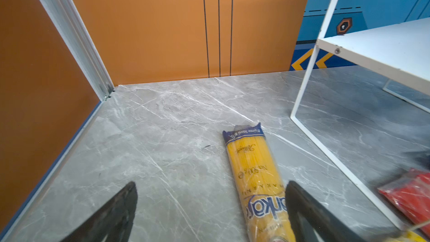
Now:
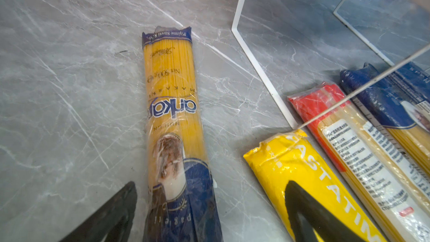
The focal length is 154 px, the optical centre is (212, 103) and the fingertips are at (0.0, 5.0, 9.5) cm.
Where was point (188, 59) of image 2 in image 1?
[268, 154]
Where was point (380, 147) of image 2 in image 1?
out of view
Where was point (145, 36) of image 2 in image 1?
[226, 134]
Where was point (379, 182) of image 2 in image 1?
out of view
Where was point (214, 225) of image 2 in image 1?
out of view
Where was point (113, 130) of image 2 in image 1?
[214, 227]
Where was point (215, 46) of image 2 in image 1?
[281, 134]
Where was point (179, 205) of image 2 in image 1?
out of view
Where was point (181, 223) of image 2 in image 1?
out of view
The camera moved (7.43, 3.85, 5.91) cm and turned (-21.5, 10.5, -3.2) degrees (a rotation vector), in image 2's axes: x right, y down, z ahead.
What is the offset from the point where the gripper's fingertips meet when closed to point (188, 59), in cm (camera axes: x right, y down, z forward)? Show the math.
Match in image 1: (268, 154)
Lens distortion: small
Without the rotation = (268, 154) rotated by (21.5, -10.5, 3.2) degrees = (234, 95)
Shift in x = 234 − 188 = 46 px
Pixels from centre = 234 − 212 = 22 px
Depth = (focal length × move right − pixels from centre × move ahead) / shift = (154 × 7.43 − 22 × 5.91) / 46 = (1144.22 − 130.02) / 46 = 1014.2 / 46 = 22.0 cm
Right of the camera ≈ -3.5 cm
Down from the camera ≈ -5.9 cm
From the fingertips = (right, down, depth) − fingertips = (-3.5, -5.9, 22.0) − (0.0, 5.0, 9.5) = (-3.5, -10.9, 12.5) cm
Between the fingers? no
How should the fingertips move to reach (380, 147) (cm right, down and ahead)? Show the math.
Match in image 1: out of view, so can't triangulate
Depth by eye ≈ 18.5 cm
Right of the camera ≈ 20.3 cm
Down from the camera ≈ 5.0 cm
From the fingertips = (right, down, depth) − fingertips = (20.3, 5.0, 18.5) − (0.0, 5.0, 9.5) = (20.3, 0.0, 9.0) cm
Between the fingers? no
